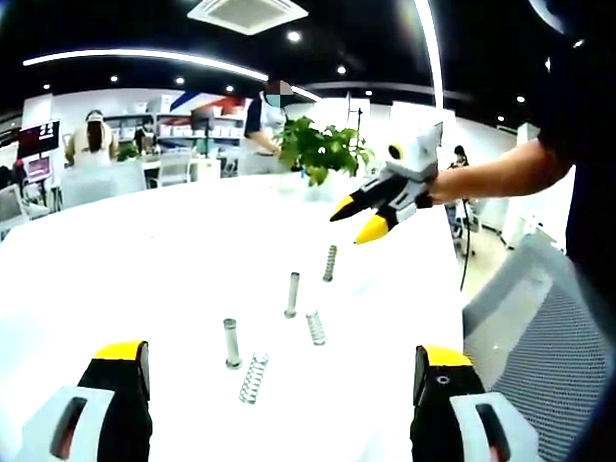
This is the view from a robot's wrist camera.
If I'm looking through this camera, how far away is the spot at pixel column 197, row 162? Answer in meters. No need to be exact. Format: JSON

{"answer_m": 2.7}

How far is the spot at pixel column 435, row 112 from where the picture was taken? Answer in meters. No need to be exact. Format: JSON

{"answer_m": 4.0}

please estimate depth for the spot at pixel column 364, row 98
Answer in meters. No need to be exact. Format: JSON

{"answer_m": 4.8}

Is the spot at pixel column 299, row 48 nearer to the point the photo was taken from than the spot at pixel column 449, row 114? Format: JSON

{"answer": true}

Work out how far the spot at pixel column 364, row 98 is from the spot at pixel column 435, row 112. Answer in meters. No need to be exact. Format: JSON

{"answer_m": 1.7}

